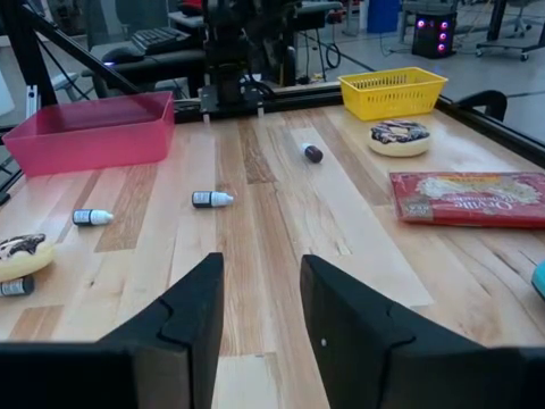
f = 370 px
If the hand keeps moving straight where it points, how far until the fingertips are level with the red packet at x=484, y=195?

27.2 cm.

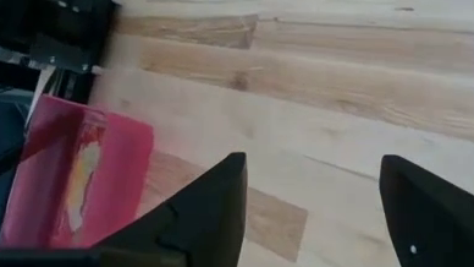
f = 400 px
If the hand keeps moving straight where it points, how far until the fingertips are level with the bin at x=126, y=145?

30.7 cm.

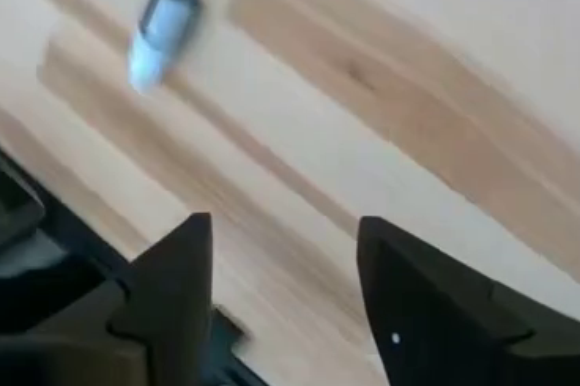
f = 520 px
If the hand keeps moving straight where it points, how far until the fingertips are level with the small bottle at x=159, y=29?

12.4 cm.

